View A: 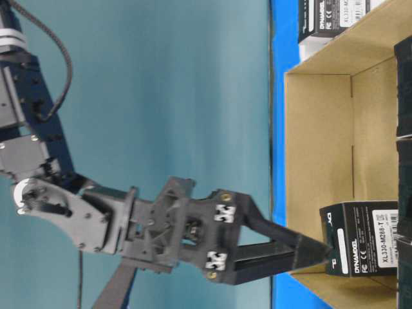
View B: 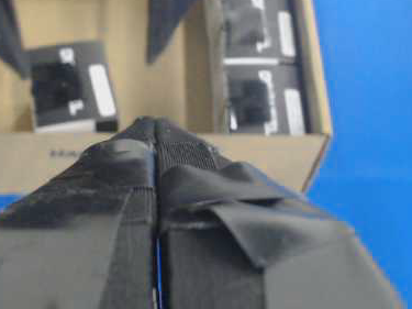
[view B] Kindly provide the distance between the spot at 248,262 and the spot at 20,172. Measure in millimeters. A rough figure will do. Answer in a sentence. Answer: The 3D distance between the spot at 248,262 and the spot at 20,172 comes to 342 millimetres.
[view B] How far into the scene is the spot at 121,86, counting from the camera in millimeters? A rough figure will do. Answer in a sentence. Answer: The z-distance from the camera to the spot at 121,86 is 449 millimetres.
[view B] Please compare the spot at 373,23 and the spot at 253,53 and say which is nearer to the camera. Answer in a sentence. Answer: The nearer to the camera, of the spot at 373,23 and the spot at 253,53, is the spot at 253,53.
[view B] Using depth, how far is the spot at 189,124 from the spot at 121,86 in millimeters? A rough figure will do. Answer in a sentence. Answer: A straight line from the spot at 189,124 to the spot at 121,86 would be 52 millimetres long.
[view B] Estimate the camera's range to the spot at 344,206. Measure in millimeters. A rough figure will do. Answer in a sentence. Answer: Along the camera's viewing axis, the spot at 344,206 is 428 millimetres out.
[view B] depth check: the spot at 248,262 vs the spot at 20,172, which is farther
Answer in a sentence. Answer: Comparing the spot at 20,172 and the spot at 248,262, the more distant object is the spot at 20,172.
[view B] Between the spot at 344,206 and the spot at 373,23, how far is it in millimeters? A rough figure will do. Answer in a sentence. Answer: Going straight from the spot at 373,23 to the spot at 344,206 covers 154 millimetres.
